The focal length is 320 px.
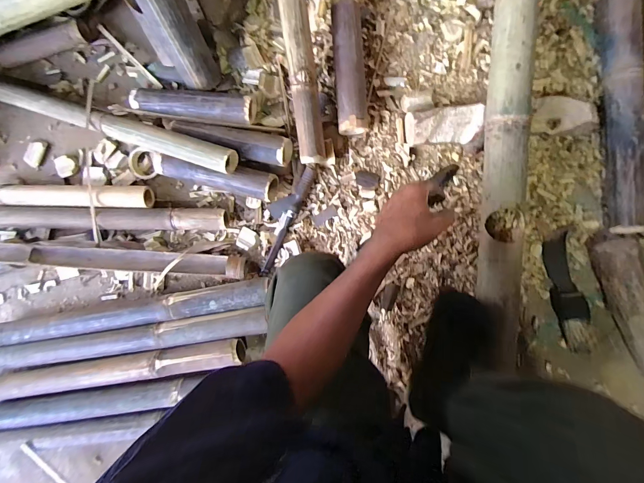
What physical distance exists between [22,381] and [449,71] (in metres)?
1.134

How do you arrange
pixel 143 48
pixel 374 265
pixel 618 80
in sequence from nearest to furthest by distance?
pixel 374 265 < pixel 618 80 < pixel 143 48

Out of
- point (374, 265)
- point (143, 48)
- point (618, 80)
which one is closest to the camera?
point (374, 265)

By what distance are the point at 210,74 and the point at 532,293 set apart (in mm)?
786

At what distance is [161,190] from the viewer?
0.711m

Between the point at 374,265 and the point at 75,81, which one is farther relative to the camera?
the point at 75,81

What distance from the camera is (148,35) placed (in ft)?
2.037

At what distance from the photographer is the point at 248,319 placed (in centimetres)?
65.0

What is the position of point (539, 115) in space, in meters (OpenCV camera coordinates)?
(0.405, -0.237, 0.617)

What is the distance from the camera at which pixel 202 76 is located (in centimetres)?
64.0

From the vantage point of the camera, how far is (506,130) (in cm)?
56.0

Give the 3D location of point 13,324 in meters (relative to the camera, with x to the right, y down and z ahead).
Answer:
(-0.671, 0.180, 0.671)

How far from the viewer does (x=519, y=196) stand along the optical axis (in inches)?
22.45

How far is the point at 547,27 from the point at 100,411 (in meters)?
1.200

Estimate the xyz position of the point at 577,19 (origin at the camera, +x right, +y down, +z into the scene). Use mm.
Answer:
(503, -442, 648)

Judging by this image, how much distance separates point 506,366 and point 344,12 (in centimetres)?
71.9

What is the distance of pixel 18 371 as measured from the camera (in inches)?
27.39

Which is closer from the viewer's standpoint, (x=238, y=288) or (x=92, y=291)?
(x=238, y=288)

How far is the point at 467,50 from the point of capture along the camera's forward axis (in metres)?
0.652

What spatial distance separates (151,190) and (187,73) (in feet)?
0.857

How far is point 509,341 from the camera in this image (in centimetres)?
59.0

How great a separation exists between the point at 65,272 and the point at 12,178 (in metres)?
0.264

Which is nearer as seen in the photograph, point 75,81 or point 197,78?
point 197,78
